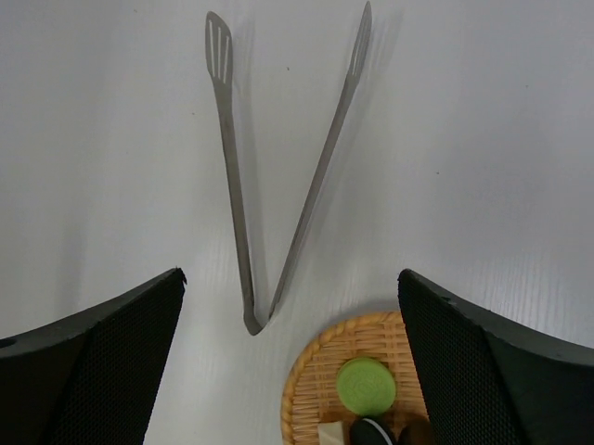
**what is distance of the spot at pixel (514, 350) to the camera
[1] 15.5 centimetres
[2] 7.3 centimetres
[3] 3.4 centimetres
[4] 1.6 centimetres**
[2] 7.3 centimetres

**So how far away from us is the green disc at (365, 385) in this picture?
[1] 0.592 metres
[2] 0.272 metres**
[2] 0.272 metres

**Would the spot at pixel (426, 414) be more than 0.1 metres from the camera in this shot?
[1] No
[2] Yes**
[2] Yes

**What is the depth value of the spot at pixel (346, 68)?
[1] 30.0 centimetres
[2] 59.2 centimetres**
[1] 30.0 centimetres

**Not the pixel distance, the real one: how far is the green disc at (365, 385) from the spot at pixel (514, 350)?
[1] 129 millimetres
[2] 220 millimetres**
[2] 220 millimetres

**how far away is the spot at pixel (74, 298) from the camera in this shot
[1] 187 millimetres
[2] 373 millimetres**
[2] 373 millimetres

